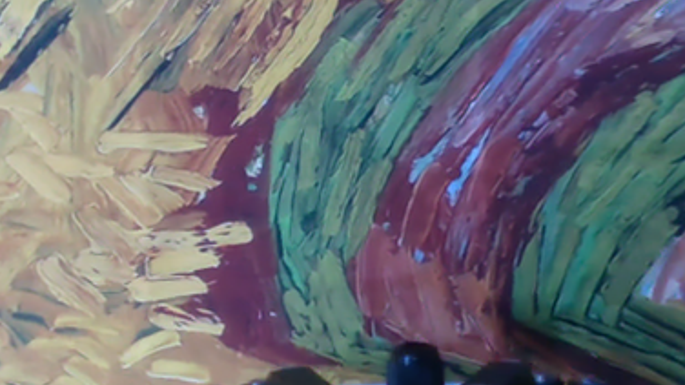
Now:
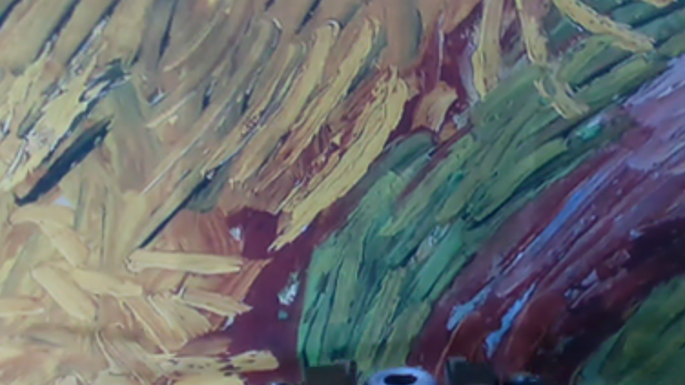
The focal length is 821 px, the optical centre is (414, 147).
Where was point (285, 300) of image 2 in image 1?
[252, 172]
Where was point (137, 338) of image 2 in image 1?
[114, 216]
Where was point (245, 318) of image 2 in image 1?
[215, 192]
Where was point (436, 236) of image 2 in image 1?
[391, 94]
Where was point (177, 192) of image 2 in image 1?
[140, 74]
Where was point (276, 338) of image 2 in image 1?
[248, 209]
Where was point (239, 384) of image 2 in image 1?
[214, 260]
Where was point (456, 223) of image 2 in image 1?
[409, 80]
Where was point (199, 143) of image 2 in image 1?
[156, 25]
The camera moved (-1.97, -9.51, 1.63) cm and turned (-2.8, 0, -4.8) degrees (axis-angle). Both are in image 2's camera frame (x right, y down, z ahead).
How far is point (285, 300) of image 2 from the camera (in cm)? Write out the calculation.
Same point in image 1: (252, 172)
Lens distortion: small
With the camera's turn undone = (252, 172) rotated by (2.8, 0, 4.8) degrees = (252, 118)
Shift in y = 118 - 300 = -182 px
Pixels from centre = 118 - 147 = -29 px
Depth = (focal length * move down - pixels from centre * move ahead) / shift = (821 * (-9.51) - (-29) * 1.63) / (-182) = (-7807.71 - (-47.27)) / (-182) = -7760.44 / (-182) = 42.6 cm
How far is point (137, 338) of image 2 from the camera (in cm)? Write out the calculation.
Same point in image 1: (114, 216)
Lens distortion: small
With the camera's turn undone = (114, 216) rotated by (2.8, 0, 4.8) degrees = (112, 151)
Shift in y = 151 - 338 = -187 px
Pixels from centre = 151 - 147 = 4 px
Depth = (focal length * move down - pixels from centre * move ahead) / shift = (821 * (-9.51) - 4 * 1.63) / (-187) = (-7807.71 - 6.52) / (-187) = -7814.23 / (-187) = 41.8 cm
